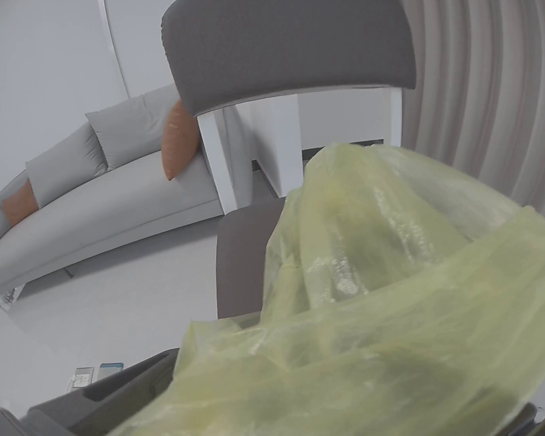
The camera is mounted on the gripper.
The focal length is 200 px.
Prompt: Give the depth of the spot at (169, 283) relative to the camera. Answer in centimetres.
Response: Depth: 85.0 centimetres.

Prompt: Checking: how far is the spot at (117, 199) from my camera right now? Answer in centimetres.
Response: Estimated at 84.3 centimetres.

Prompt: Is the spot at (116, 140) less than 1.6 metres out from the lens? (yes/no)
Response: yes

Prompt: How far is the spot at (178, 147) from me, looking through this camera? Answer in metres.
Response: That's 0.781 metres.

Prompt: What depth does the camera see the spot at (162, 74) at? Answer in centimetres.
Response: 118.0 centimetres, roughly.

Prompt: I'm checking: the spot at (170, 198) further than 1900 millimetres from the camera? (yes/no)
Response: no

